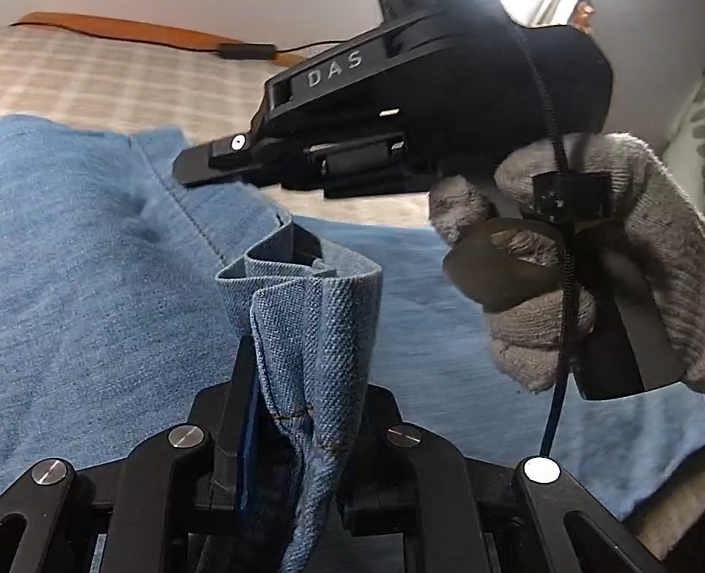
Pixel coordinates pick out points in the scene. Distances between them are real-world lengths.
Any idea how far the spot at pixel (389,42) is from the spot at pixel (352,211)? A rough figure will do.
191mm
Any idea how far the spot at pixel (518,450) is from the spot at pixel (640,33)? A rough figure will do.
851mm
Any idea how far the spot at pixel (455,491) is from the spot at pixel (125,83)? A rough figure will do.
402mm
How far away from the viewer does the spot at pixel (455,491) sit? A rough figure will do.
70mm
Does the gap between the lens and the spot at pixel (518,450) exceed 420mm?
no
Estimate depth: the spot at pixel (640,33). A rough figure will do.
644mm
